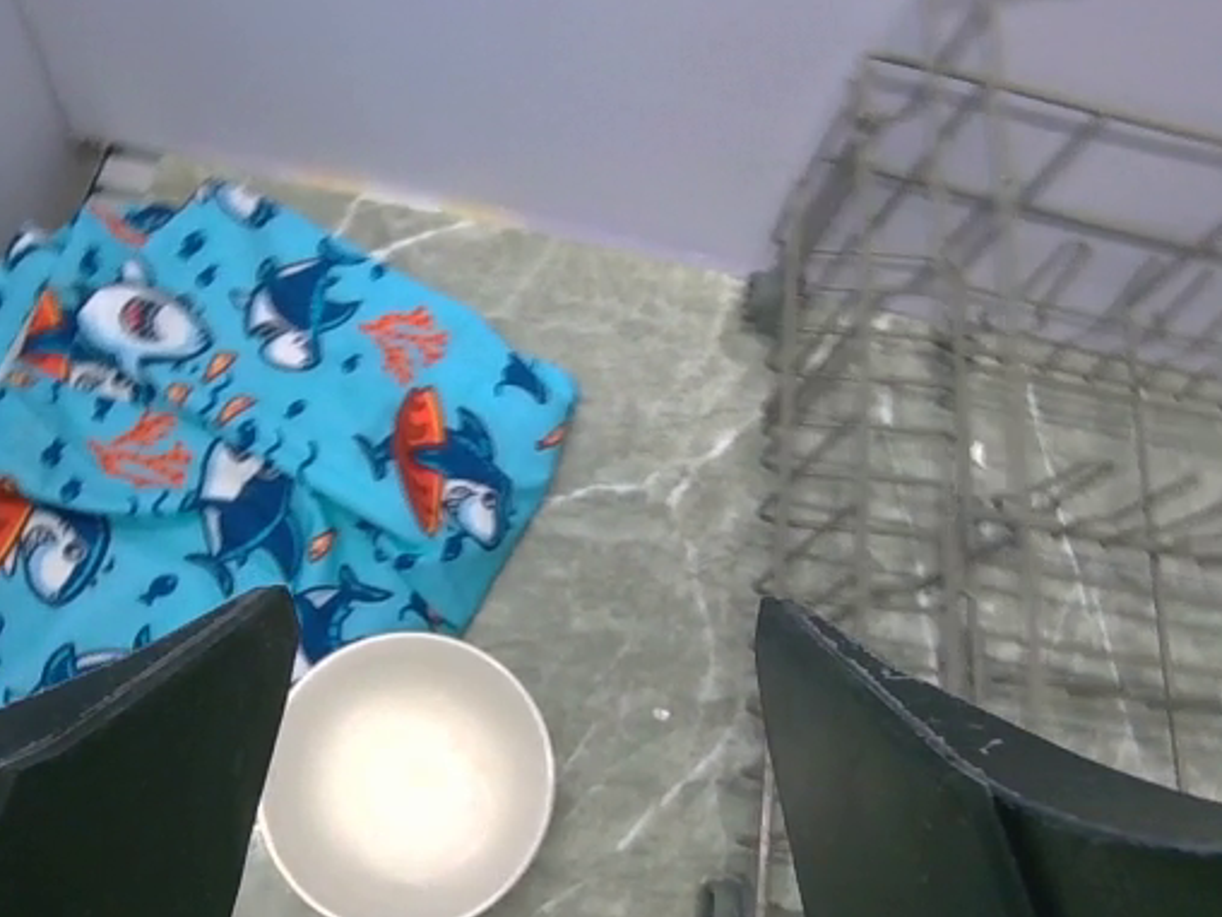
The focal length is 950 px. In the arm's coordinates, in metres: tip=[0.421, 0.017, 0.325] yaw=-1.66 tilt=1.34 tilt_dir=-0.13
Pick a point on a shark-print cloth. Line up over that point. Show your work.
Shark-print cloth: at (191, 403)
Spot straight below the gripper: (435, 835)
Offset right in the image ≈ -0.124 m
Offset up in the image ≈ 0.174 m
Image right, in the arm's axes = (cos(yaw), sin(yaw)) = (cos(-1.66), sin(-1.66)) = (-0.089, -0.996)
Image up, in the arm's axes = (-sin(yaw), cos(yaw)) = (0.996, -0.089)
Move = offset right × image right + offset up × image up = -0.124 × (-0.089, -0.996) + 0.174 × (0.996, -0.089) = (0.184, 0.108) m
New position = tip + move = (0.421, 0.017) + (0.184, 0.108) = (0.605, 0.125) m
Distance to move = √(0.184² + 0.108²) = 0.213 m
Lined up before the move (within 0.02 m)? 0.213 ≥ 0.02, so no
